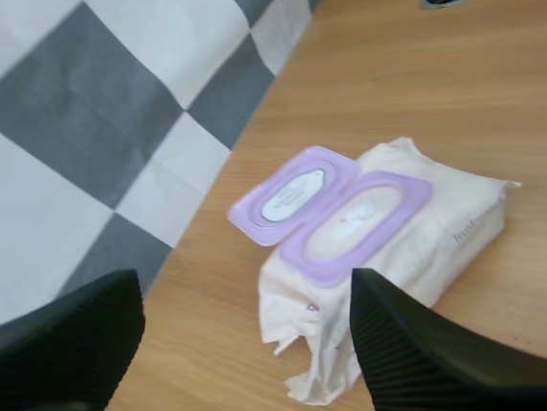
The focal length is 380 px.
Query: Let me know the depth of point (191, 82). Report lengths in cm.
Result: 48 cm
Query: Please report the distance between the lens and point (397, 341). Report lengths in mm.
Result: 79 mm
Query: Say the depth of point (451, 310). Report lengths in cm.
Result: 27 cm
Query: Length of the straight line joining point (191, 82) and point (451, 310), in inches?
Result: 15 in
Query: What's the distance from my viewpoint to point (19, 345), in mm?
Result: 70 mm
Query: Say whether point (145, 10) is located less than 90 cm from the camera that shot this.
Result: yes
